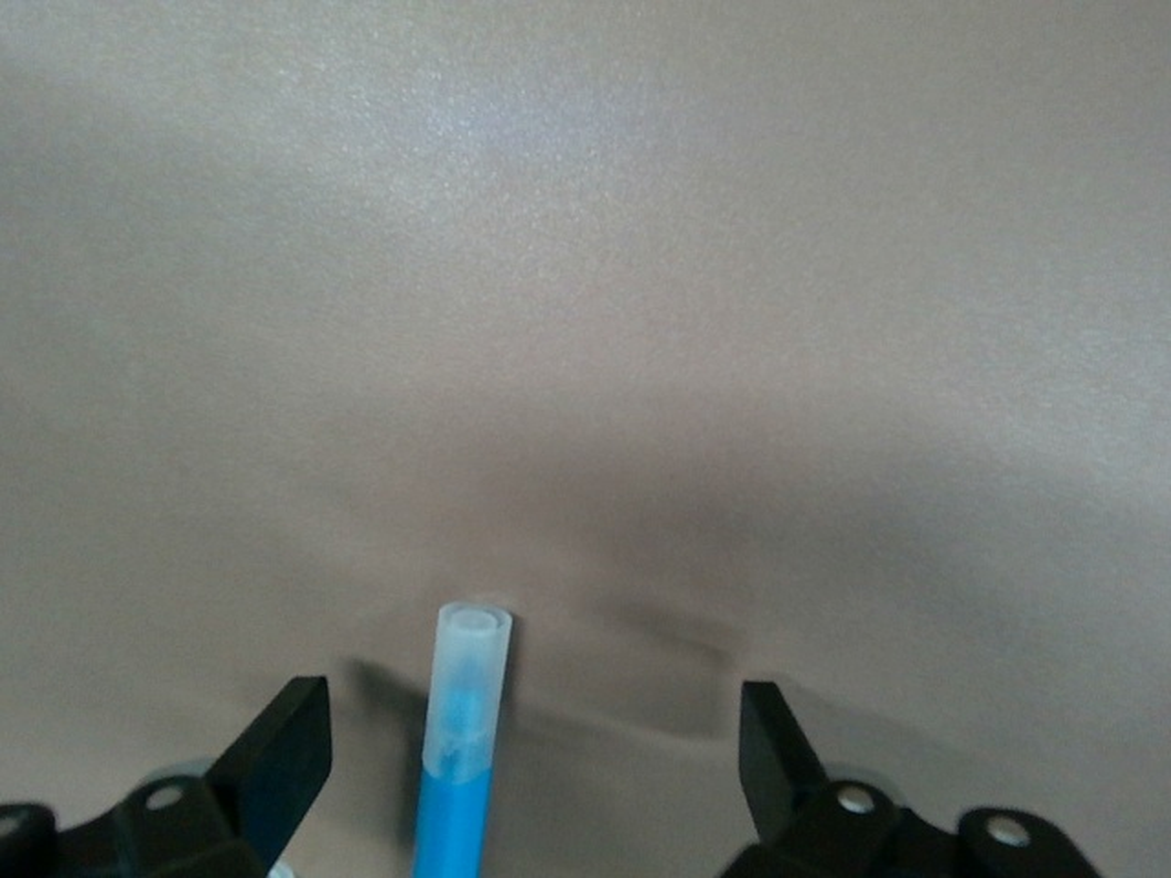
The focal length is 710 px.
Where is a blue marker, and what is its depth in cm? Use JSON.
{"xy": [472, 631], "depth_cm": 14.9}
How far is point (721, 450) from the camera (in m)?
0.15
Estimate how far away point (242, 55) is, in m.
0.14
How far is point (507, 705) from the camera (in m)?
0.16
